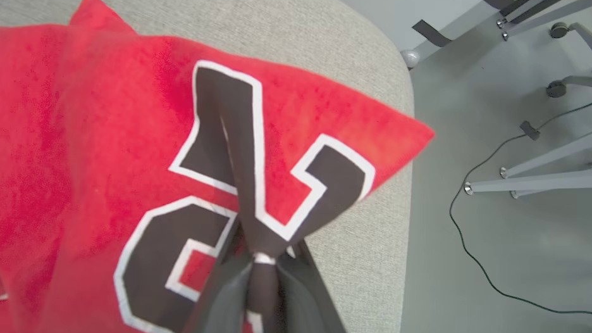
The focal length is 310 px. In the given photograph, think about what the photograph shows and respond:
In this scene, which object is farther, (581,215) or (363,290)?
(581,215)

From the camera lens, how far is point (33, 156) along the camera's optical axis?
126mm

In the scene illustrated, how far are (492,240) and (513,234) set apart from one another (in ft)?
0.407

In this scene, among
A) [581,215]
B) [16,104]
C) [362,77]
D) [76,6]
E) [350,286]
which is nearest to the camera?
[16,104]

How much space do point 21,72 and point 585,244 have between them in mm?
2105

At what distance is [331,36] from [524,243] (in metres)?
1.628

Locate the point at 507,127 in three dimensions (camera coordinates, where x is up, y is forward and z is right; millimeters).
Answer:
(183, 1631, 1002)

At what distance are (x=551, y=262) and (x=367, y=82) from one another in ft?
6.049

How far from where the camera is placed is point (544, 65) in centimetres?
199.0

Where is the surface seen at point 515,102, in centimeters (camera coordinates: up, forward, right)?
(31.5, 171.5, 108.9)

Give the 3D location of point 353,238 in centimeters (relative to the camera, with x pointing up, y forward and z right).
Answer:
(-6.0, 26.2, 4.6)

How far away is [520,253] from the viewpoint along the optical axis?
4.951 feet

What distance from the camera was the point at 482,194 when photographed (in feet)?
4.752

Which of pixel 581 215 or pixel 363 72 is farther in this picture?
pixel 581 215

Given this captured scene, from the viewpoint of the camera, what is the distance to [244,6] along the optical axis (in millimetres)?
261

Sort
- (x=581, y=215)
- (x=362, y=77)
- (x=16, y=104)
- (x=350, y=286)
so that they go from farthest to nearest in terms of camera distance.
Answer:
(x=581, y=215) > (x=362, y=77) > (x=350, y=286) > (x=16, y=104)

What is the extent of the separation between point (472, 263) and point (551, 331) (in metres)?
0.607

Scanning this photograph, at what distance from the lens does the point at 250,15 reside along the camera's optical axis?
0.262 meters

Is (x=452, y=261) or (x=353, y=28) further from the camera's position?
(x=452, y=261)

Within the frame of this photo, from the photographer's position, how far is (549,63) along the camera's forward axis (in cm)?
201.5

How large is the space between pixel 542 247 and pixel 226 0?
1.893 m

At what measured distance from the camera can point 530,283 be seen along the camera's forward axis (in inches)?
60.73

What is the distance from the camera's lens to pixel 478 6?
0.484 metres
